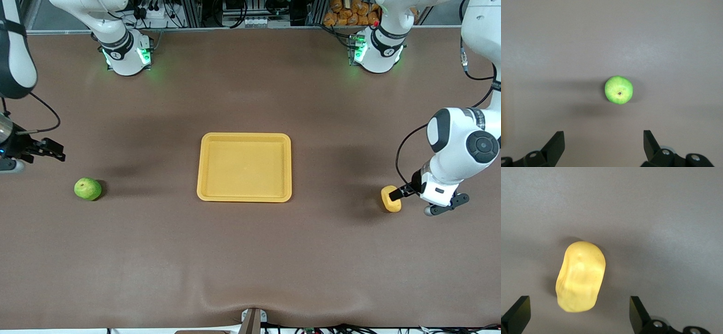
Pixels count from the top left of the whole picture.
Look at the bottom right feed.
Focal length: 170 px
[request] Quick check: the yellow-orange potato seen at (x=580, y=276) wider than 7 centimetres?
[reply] No
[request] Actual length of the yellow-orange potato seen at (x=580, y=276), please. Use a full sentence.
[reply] The maximum extent of the yellow-orange potato seen at (x=580, y=276) is roughly 7.8 centimetres.
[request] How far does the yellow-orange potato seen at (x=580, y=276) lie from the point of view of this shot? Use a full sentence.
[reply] Relative to the camera, the yellow-orange potato seen at (x=580, y=276) sits at a depth of 17.5 centimetres.
